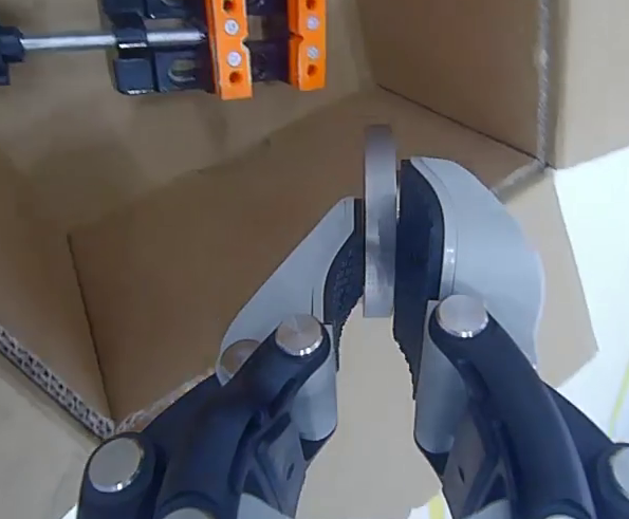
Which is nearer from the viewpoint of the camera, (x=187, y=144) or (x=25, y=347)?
(x=25, y=347)

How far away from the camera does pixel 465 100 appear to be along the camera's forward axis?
0.266 meters

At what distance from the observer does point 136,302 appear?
0.840 ft

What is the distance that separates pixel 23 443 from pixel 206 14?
0.184 m

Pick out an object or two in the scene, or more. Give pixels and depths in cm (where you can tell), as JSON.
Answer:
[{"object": "thin metal disc", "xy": [377, 154]}, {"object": "orange-jawed vise", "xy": [208, 33], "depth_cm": 24.4}]

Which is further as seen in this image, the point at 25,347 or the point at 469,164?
the point at 469,164

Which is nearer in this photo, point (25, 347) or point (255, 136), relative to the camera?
point (25, 347)

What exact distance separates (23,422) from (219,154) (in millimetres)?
186

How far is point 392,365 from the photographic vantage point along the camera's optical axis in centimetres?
24.5

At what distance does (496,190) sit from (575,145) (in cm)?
4.4

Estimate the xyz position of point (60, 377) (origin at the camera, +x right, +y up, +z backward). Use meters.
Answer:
(-0.087, -0.041, -0.195)

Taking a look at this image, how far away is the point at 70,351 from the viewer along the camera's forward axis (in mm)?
217

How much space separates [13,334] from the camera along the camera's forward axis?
0.585 feet

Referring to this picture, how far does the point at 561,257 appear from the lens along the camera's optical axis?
0.265m

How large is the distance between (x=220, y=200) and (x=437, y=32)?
0.496 ft

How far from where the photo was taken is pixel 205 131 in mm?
314

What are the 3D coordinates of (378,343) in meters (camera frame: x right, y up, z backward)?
(0.028, -0.041, -0.240)

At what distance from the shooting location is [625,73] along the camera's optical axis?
208 millimetres
